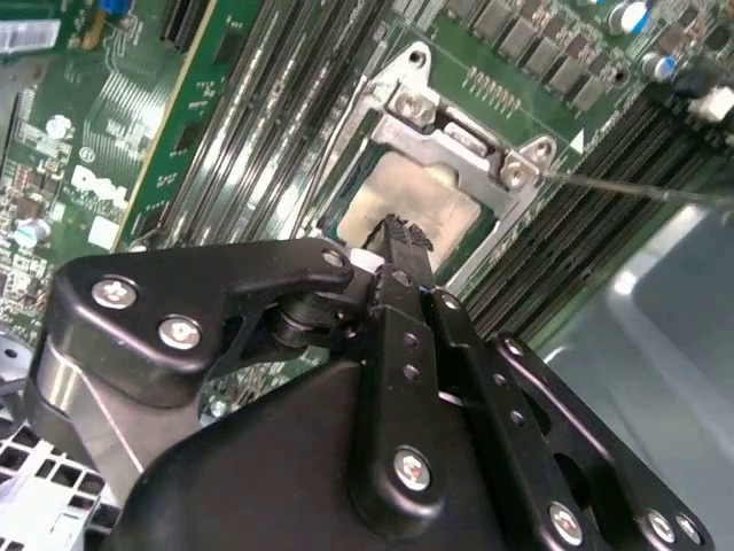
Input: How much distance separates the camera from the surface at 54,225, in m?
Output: 0.174
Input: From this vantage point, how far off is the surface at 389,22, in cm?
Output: 14.2
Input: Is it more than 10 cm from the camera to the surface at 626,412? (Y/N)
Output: Y
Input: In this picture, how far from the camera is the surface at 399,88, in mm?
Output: 149
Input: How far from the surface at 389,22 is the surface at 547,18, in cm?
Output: 5.0
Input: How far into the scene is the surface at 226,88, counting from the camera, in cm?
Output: 14.8
